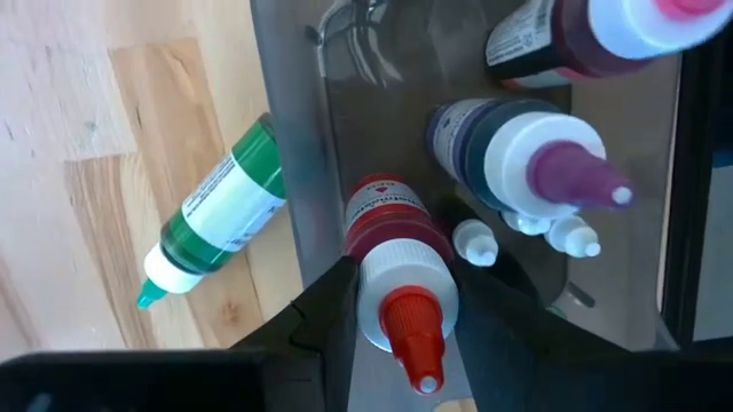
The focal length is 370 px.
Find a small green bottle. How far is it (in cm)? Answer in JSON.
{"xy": [225, 212], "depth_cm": 16.5}
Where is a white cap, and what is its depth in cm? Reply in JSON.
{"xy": [645, 29], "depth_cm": 9.3}
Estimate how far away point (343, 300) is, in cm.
7.8
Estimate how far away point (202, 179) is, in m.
0.19
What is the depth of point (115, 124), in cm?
18.4
